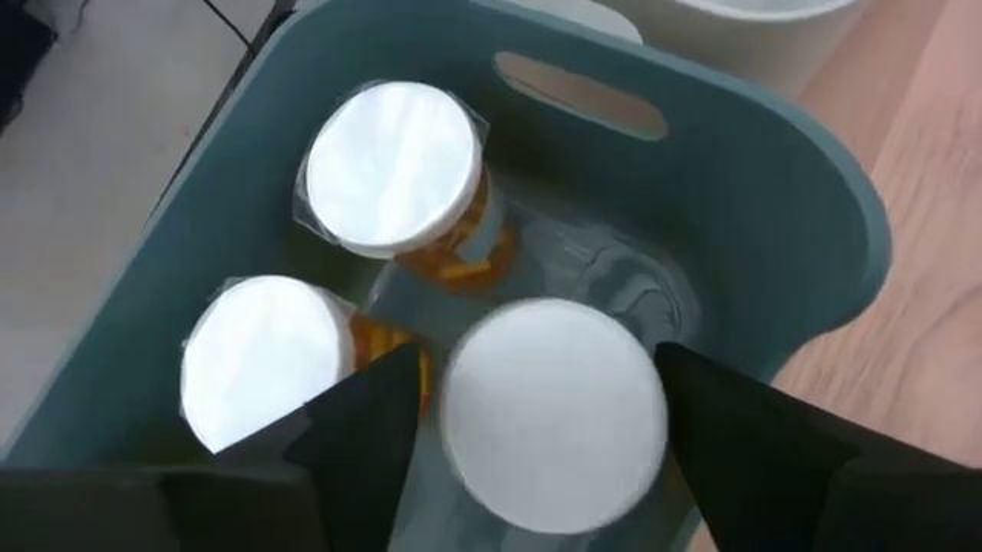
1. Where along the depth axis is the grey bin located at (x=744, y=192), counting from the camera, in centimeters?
About 10.9 cm from the camera.
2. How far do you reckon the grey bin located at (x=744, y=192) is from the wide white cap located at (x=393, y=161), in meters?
About 0.080 m, straight-line.
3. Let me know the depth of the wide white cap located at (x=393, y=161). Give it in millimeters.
118 mm from the camera.
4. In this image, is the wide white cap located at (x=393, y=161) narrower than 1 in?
no
